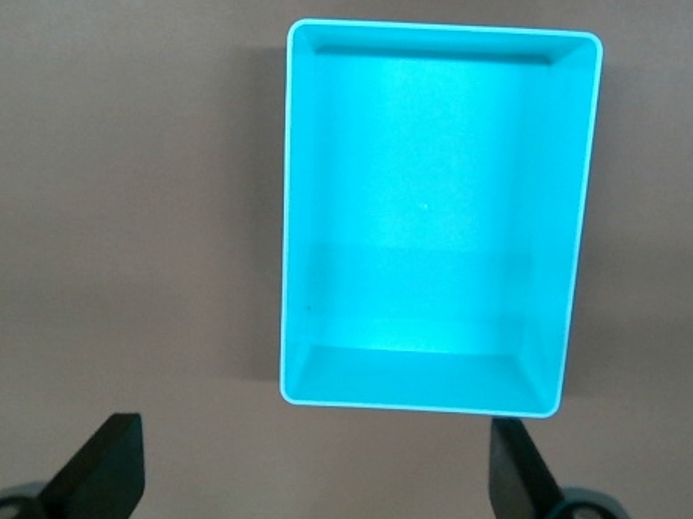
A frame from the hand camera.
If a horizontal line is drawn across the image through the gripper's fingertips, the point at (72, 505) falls below it.
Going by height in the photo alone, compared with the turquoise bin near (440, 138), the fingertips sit lower.
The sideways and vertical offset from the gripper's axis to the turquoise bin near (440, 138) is 0.088 m to the right and 0.084 m up.
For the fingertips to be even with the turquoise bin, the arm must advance 0.399 m.
